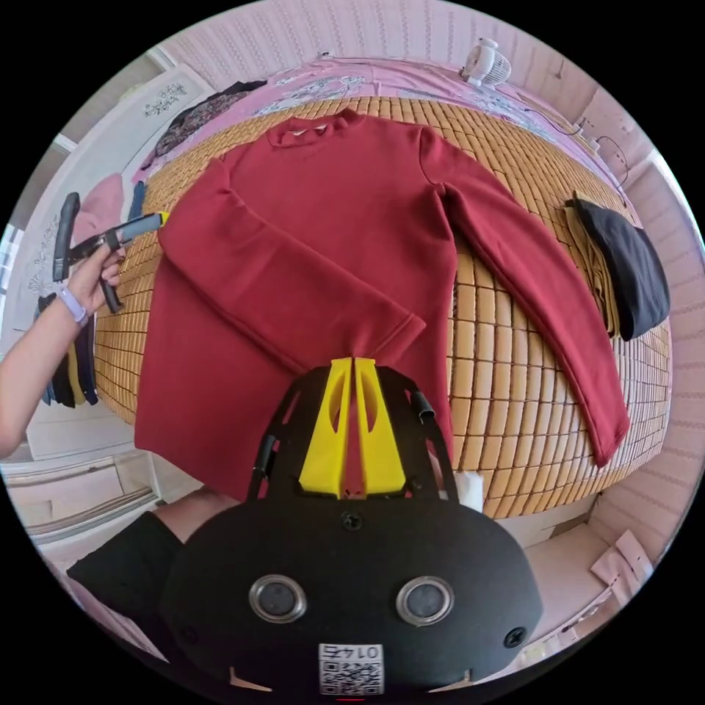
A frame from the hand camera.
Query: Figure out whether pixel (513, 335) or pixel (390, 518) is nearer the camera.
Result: pixel (390, 518)
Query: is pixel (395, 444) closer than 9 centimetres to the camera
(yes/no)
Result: yes
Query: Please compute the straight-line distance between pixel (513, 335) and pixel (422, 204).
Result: approx. 18.9 centimetres
